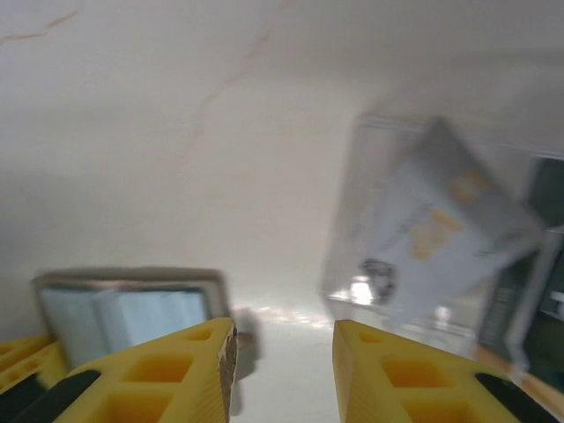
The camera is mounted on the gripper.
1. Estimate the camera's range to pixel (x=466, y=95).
166 millimetres
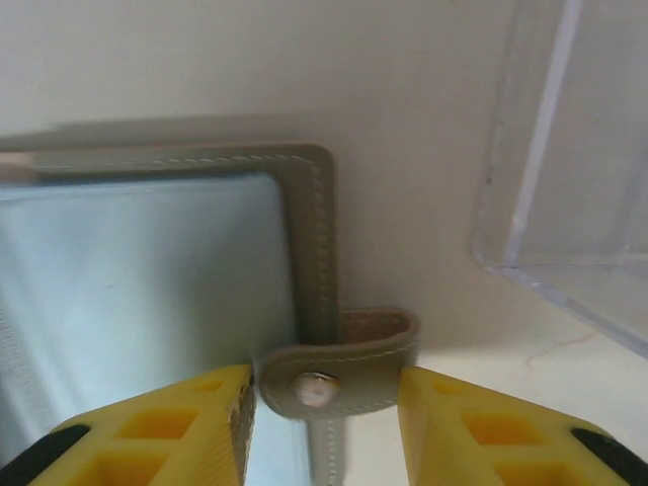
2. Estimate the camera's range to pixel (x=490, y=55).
75 millimetres
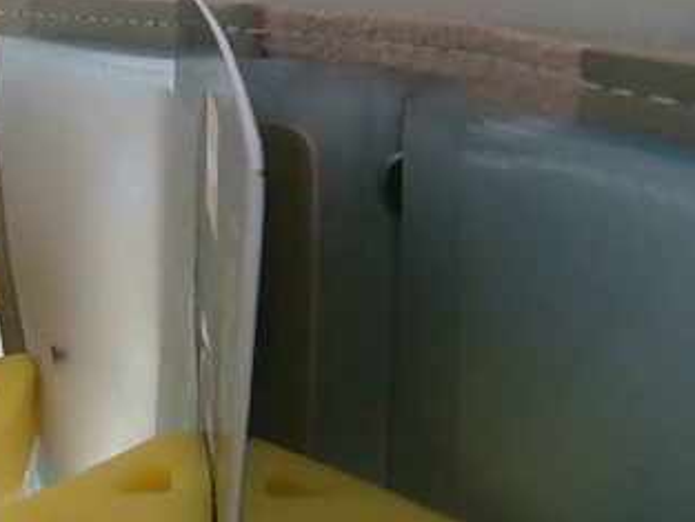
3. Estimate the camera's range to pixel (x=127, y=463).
82 millimetres
